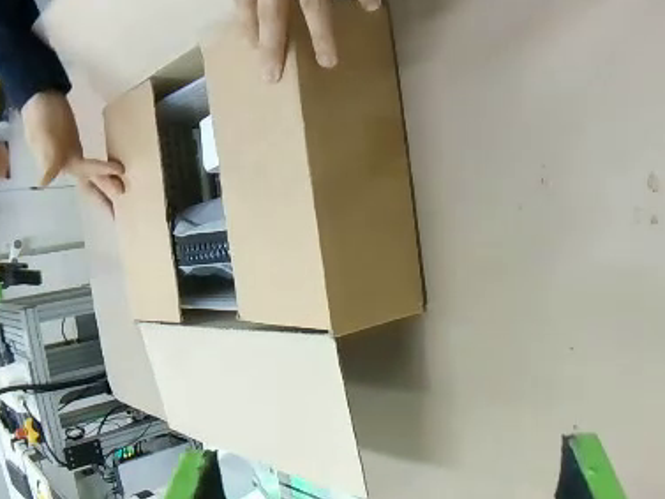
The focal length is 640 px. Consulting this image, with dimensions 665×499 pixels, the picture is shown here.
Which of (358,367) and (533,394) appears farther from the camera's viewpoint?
(358,367)

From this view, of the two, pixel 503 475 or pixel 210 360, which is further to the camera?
pixel 210 360

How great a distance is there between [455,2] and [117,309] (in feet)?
2.510

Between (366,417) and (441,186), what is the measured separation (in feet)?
0.760

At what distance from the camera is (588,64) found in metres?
0.370

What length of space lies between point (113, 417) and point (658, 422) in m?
2.640

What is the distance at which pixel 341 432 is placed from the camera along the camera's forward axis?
45.5cm

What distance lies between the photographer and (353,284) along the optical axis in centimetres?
44.7

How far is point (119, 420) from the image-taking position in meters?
2.525

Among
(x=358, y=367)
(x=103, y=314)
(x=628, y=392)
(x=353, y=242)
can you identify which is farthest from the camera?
(x=103, y=314)

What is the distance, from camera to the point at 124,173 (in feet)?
2.236

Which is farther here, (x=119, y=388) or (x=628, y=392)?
(x=119, y=388)

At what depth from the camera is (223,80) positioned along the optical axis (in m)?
0.484

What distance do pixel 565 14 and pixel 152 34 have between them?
36.6 cm

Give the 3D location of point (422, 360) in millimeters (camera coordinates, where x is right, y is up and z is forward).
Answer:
(73, -90, 512)

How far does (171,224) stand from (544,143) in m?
0.372

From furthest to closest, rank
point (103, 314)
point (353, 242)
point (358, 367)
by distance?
point (103, 314) > point (358, 367) > point (353, 242)

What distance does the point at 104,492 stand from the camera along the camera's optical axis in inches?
95.51

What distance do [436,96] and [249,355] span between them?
0.259 metres

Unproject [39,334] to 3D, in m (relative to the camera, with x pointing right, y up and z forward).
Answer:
(-1.088, -0.304, 2.195)

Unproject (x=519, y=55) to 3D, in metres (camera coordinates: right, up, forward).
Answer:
(0.125, 0.132, 0.406)

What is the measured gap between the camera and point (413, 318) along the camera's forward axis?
0.515m

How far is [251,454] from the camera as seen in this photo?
564 mm
